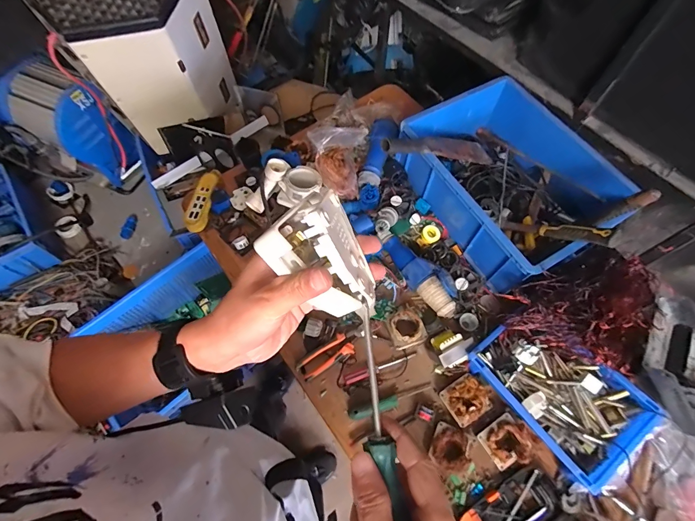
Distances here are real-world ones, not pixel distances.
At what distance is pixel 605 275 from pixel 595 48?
0.560 meters

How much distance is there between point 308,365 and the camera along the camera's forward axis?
811mm

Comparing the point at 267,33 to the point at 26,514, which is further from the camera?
the point at 267,33

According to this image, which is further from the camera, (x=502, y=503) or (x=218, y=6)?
(x=218, y=6)

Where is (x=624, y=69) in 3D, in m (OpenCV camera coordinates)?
(0.603, -0.416, 0.763)

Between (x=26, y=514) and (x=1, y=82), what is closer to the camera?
(x=26, y=514)

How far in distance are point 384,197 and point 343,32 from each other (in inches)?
49.96

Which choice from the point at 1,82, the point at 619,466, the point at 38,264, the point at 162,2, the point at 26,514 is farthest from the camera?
the point at 38,264

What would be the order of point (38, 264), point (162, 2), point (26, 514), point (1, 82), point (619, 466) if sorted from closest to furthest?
point (26, 514)
point (619, 466)
point (162, 2)
point (1, 82)
point (38, 264)

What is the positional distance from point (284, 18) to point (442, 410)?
2179mm

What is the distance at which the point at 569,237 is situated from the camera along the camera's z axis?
73.4 cm

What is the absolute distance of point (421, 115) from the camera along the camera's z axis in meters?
0.873

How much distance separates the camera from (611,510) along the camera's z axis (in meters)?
0.713

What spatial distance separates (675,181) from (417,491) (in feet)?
3.214

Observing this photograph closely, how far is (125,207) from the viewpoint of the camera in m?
1.796

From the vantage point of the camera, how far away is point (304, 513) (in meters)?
0.528

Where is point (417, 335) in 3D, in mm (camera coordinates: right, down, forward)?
(157, 168, 790)

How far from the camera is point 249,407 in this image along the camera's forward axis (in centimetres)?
29.4

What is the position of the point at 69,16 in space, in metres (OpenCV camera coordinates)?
(-0.804, -0.706, 1.019)

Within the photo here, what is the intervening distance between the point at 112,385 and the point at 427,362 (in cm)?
65.1

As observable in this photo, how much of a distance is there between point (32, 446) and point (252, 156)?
0.916 metres

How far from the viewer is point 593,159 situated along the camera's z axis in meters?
0.904

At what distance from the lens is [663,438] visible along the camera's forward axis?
2.369ft
